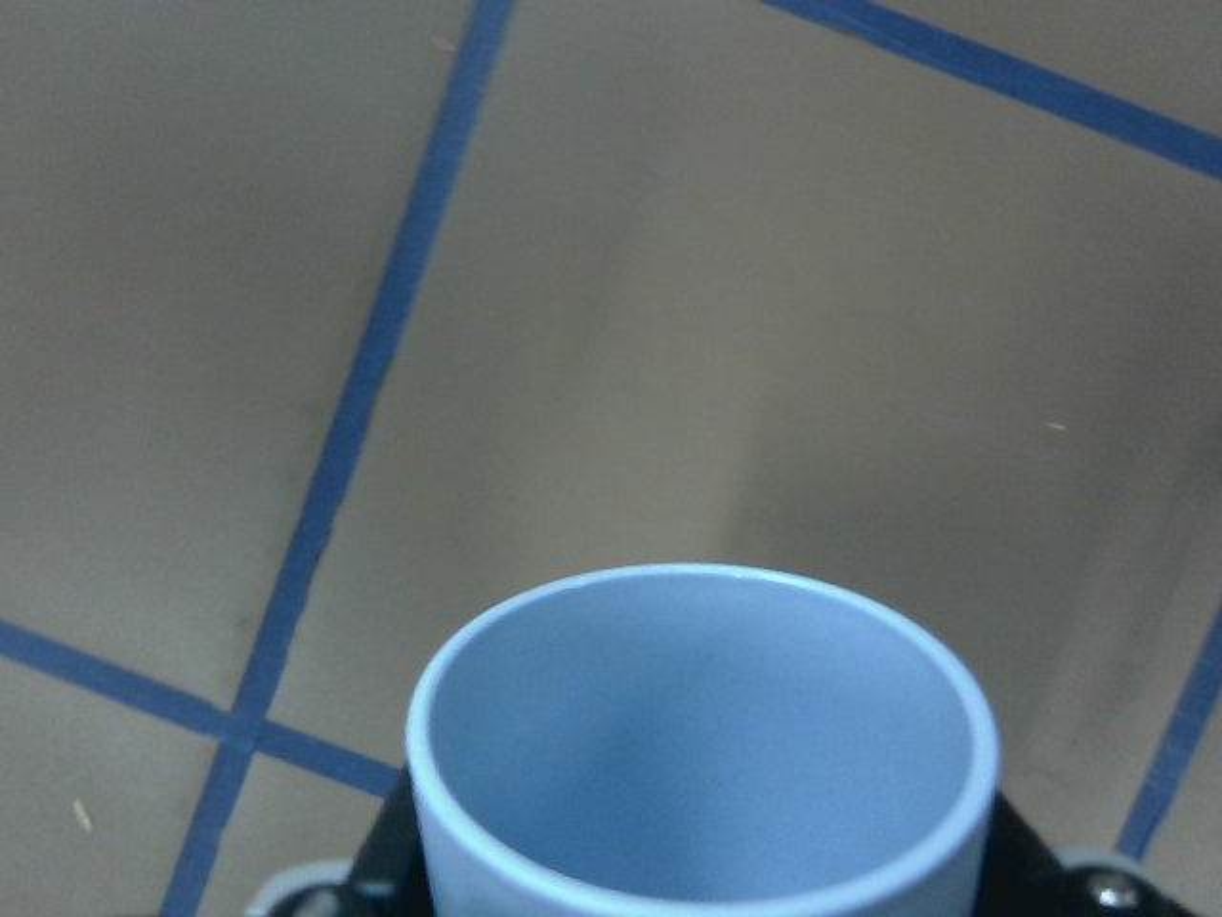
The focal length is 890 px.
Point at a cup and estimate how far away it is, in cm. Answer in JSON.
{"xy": [659, 740], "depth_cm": 15.5}
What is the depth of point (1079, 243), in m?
0.233
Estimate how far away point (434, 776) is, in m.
0.127
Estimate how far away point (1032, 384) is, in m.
0.236
